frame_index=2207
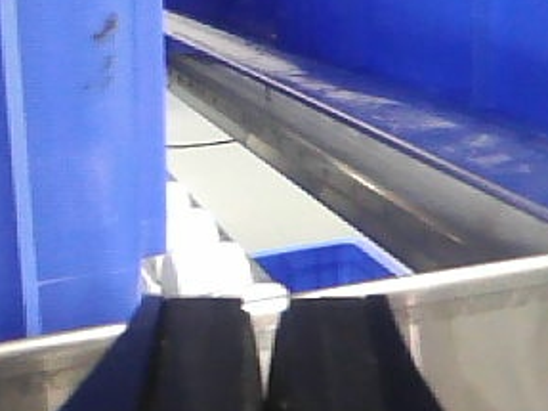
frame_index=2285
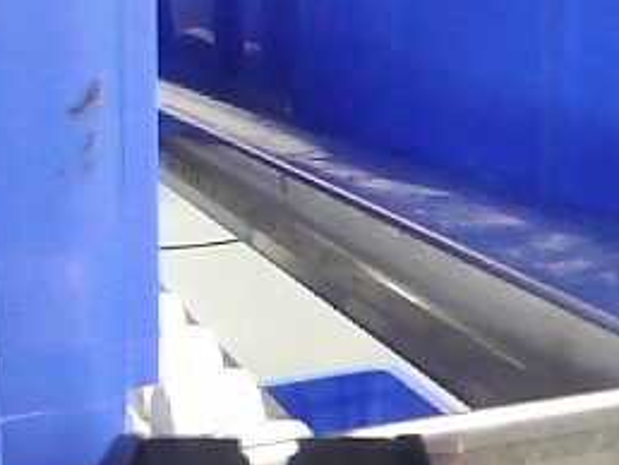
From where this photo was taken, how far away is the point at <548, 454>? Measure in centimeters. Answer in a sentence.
I'd say 23 cm.
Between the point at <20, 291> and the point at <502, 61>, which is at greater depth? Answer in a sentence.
I'd go with the point at <502, 61>.
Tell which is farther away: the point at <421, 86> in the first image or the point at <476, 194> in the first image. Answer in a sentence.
The point at <421, 86> in the first image lies farther out.
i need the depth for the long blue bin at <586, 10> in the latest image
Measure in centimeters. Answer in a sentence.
It's 39 cm away.
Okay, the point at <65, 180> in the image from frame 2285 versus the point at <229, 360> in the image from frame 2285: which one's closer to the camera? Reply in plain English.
Should be the point at <65, 180> in the image from frame 2285.
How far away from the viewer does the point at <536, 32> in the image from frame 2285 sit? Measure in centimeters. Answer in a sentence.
The depth is 42 cm.
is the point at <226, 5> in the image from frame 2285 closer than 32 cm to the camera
no
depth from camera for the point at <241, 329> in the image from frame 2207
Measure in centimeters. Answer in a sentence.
The point at <241, 329> in the image from frame 2207 sits about 10 cm away.
